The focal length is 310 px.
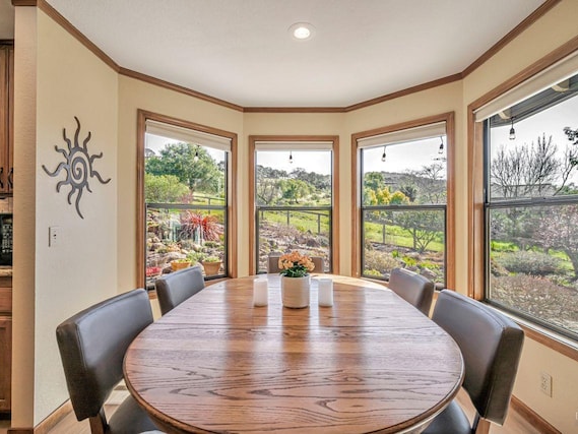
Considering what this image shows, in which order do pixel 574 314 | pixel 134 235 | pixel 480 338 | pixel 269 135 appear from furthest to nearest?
pixel 269 135, pixel 134 235, pixel 574 314, pixel 480 338

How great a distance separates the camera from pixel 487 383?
1.05 metres

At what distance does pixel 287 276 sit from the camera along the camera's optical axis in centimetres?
161

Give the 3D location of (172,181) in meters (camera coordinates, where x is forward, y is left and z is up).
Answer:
(3.12, 1.17, 0.36)

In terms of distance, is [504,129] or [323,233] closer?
[504,129]

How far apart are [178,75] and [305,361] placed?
2.70 metres

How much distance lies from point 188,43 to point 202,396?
2.33 meters

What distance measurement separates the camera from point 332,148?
3.53 metres

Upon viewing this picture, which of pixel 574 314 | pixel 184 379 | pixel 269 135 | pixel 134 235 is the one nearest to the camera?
pixel 184 379

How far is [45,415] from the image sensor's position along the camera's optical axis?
6.25 feet

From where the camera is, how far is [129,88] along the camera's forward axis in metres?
2.73

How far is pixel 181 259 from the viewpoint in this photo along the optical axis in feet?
10.4

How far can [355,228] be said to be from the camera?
135 inches

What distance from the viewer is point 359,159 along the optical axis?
3443 mm

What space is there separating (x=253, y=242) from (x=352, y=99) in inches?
74.4

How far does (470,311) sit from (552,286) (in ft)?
3.75

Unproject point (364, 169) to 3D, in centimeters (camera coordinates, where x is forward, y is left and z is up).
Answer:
(347, -84, 54)

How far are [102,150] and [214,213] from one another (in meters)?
1.25

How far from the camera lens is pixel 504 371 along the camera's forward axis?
1021 millimetres

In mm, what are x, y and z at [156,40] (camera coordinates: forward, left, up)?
(2234, 949, 1271)

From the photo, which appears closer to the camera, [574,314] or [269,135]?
[574,314]

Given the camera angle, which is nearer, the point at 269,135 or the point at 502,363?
the point at 502,363

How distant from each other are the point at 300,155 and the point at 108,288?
7.64ft
